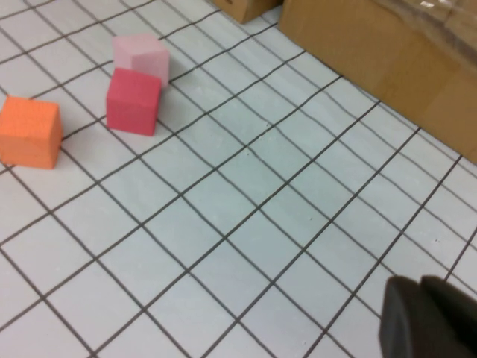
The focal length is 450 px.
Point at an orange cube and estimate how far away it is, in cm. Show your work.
Location: (30, 133)
Edges: (26, 166), (34, 100)
Apparent size = sqrt((34 - 26)^2 + (166 - 100)^2) = 66 px
Actual size: about 4.8 cm
Depth = focal length * actual size / apparent size = 450 * 4.8 / 66 = 32.7 cm
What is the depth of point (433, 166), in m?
0.436
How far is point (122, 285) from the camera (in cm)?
29.7
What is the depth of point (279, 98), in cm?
43.7
